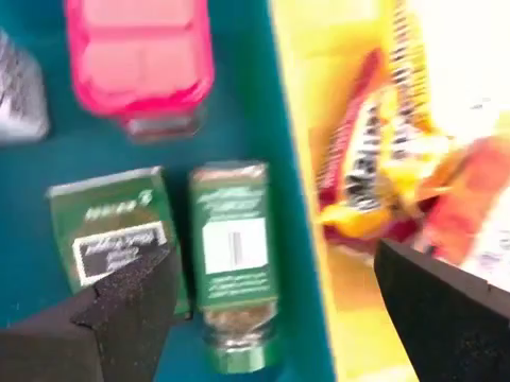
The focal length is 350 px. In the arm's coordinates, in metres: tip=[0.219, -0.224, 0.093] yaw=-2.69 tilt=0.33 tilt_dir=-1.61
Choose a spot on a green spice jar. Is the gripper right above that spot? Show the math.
Green spice jar: pixel (231, 216)
Where the gripper would land: (246, 223)
Offset right in the image ≈ -0.008 m
Offset up in the image ≈ 0.004 m
Image right, in the arm's axes = (cos(yaw), sin(yaw)) = (cos(-2.69), sin(-2.69)) = (-0.900, -0.436)
Image up, in the arm's axes = (-sin(yaw), cos(yaw)) = (0.436, -0.900)
Move = offset right · image right + offset up · image up = -0.008 · (-0.900, -0.436) + 0.004 · (0.436, -0.900) = (0.009, 0.000) m
Goal = tip + move = (0.219, -0.224) + (0.009, 0.000) = (0.228, -0.224) m
Distance to move = √(0.009² + 0.000²) = 0.009 m
Lined up (within 0.02 m)? 0.009 < 0.02, so yes
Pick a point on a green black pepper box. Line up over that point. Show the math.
Green black pepper box: pixel (111, 210)
Where the gripper would land: (246, 223)
Offset right in the image ≈ -0.069 m
Offset up in the image ≈ 0.008 m
Image right, in the arm's axes = (cos(yaw), sin(yaw)) = (cos(-2.69), sin(-2.69)) = (-0.900, -0.436)
Image up, in the arm's axes = (-sin(yaw), cos(yaw)) = (0.436, -0.900)
Move = offset right · image right + offset up · image up = -0.069 · (-0.900, -0.436) + 0.008 · (0.436, -0.900) = (0.066, 0.023) m
Goal = tip + move = (0.219, -0.224) + (0.066, 0.023) = (0.285, -0.201) m
Distance to move = √(0.066² + 0.023²) = 0.070 m
Lined up before the move (within 0.02 m)? 0.070 ≥ 0.02, so no
